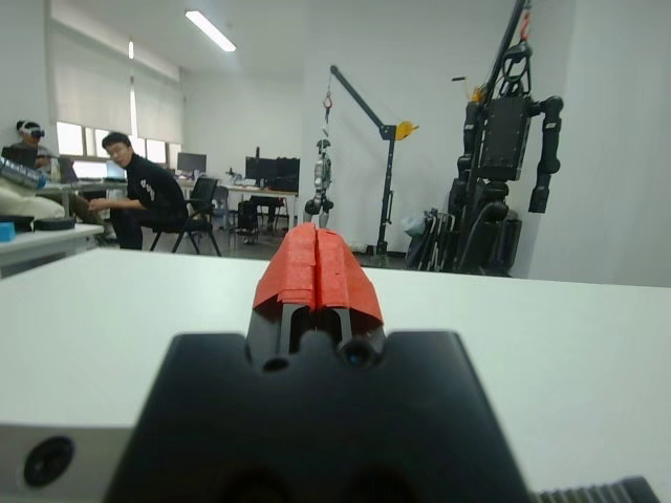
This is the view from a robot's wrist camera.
Tell me how far it is between the spot at (151,63) and the spot at (444,74). In metres, please. About 3.34 m
How far does the spot at (428,226) lie from the point of view of this shot in metres? About 2.22 m
I'd like to know the distance between the spot at (428,226) and the spot at (323,156). In metres, please. About 1.22 m
In three-dimensional space, how far apart are the spot at (566,476) and the spot at (446,28) in metres? About 3.33 m
Find the distance between the spot at (444,74) and the camera. In metres, please. About 2.71 m
